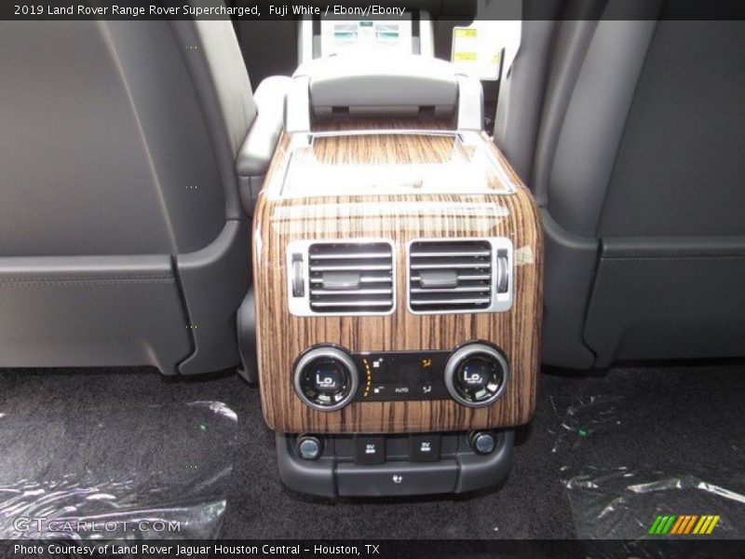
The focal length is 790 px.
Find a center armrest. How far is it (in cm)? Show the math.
Pixel: (262, 137)
Edges: (245, 210), (278, 75)
Size in pixels = √((278 − 245)² + (210 − 75)²) = 139 px
Actual size ≈ 15.9 cm
Depth = focal length × actual size ÷ size in pixels = 790 × 15.9 ÷ 139 = 90.4 cm
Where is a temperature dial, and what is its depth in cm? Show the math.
Pixel: (476, 374)
Edges: (454, 400), (497, 349)
Size in pixels = √((497 − 454)² + (400 − 349)²) = 67 px
Actual size ≈ 6.1 cm
Depth = focal length × actual size ÷ size in pixels = 790 × 6.1 ÷ 67 = 71.9 cm
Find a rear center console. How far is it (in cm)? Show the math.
Pixel: (395, 284)
Edges: (384, 64), (402, 493)
Size in pixels = √((402 − 384)² + (493 − 64)²) = 429 px
Actual size ≈ 39.4 cm
Depth = focal length × actual size ÷ size in pixels = 790 × 39.4 ÷ 429 = 72.6 cm
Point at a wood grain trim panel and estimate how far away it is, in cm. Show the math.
Pixel: (399, 323)
Edges: (256, 287), (541, 309)
Size in pixels = √((541 − 256)² + (309 − 287)²) = 286 px
Actual size ≈ 25.7 cm
Depth = focal length × actual size ÷ size in pixels = 790 × 25.7 ÷ 286 = 71.0 cm
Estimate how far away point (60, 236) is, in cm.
87.0
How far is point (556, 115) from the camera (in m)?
0.842
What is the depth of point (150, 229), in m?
0.870
